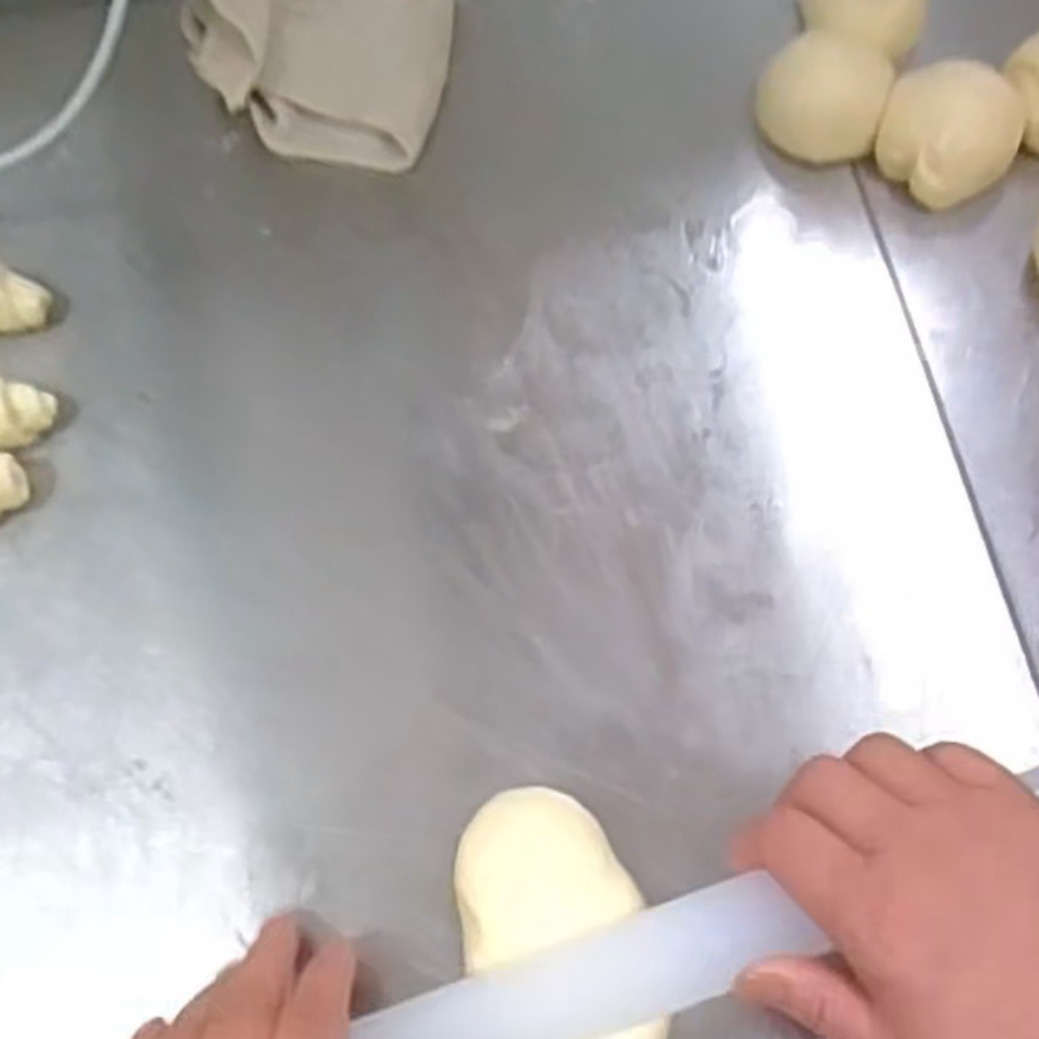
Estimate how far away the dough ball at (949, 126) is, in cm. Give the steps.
Opposite edges: (875, 134), (1023, 134)
Physical span ≈ 6.7 cm
Span in the image = 1023 - 875 = 148 px
Focal length ≈ 1170 px
Depth = focal length * physical span / span in the image = 1170 * 6.7 / 148 = 53.0 cm
